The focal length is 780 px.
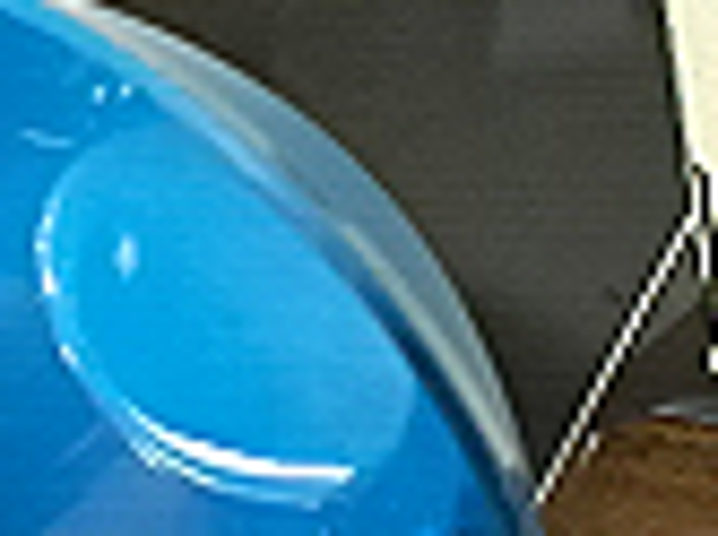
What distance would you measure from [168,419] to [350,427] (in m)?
0.049

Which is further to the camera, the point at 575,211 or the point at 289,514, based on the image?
the point at 575,211

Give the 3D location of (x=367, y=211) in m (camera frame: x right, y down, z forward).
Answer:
(0.001, -0.008, 0.106)

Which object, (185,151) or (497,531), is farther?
(185,151)

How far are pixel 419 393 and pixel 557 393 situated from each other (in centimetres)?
24.0

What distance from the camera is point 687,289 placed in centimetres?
38.5

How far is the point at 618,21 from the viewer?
0.421 metres

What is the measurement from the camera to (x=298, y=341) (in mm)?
168

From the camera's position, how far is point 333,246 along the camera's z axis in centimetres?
9.1

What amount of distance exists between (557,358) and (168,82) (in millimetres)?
325

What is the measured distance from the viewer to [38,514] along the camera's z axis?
0.188 meters

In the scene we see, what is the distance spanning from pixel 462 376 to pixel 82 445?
0.427 ft

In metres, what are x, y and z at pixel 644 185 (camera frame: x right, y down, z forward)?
(0.146, -0.042, 0.399)

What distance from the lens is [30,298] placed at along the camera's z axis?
0.189 meters

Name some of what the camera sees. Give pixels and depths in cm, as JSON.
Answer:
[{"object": "bright blue bowl", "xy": [21, 324], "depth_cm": 18.8}]

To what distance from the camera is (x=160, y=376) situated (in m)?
0.188

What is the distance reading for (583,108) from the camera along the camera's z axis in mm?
417

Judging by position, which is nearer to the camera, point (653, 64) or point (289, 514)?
point (289, 514)
